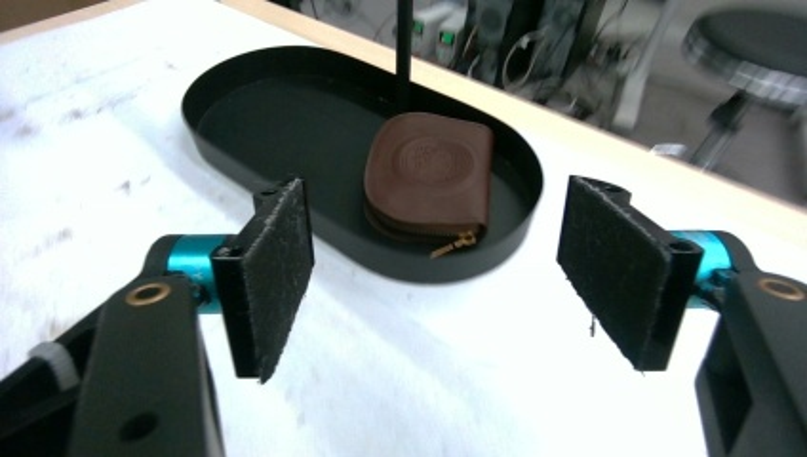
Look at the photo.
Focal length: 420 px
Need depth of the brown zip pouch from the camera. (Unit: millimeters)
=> 273 millimetres
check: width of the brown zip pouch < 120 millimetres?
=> yes
